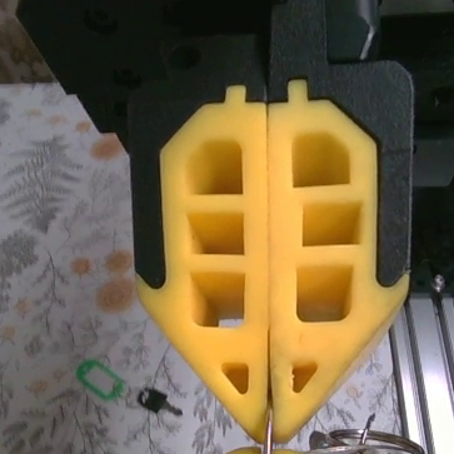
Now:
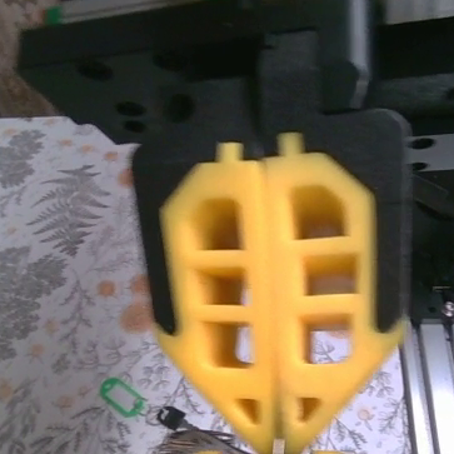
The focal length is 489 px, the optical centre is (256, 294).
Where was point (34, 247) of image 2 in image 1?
[2, 223]
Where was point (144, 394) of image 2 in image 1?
[123, 376]
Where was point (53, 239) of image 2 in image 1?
[22, 215]
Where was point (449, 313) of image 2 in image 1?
[438, 287]
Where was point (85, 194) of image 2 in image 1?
[56, 167]
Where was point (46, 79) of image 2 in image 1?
moved
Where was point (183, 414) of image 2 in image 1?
[164, 396]
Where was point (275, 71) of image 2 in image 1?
moved
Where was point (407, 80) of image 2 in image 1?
moved
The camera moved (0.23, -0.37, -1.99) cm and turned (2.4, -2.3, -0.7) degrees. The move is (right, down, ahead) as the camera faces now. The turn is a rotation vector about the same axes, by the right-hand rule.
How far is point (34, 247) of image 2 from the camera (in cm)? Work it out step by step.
In image 1: (2, 223)
Lens distortion: small
With the camera's turn undone = (2, 223) rotated by (-2.4, 2.3, 0.7) degrees = (28, 242)
Shift in x = 28 - 34 = -6 px, too small to triangulate
Depth by eye ≈ 56.2 cm
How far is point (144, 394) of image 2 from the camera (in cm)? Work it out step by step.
In image 1: (123, 376)
Lens distortion: small
With the camera's turn undone = (123, 376) rotated by (-2.4, 2.3, 0.7) degrees = (142, 395)
Shift in x = 142 - 144 = -2 px, too small to triangulate
Depth by eye ≈ 44.6 cm
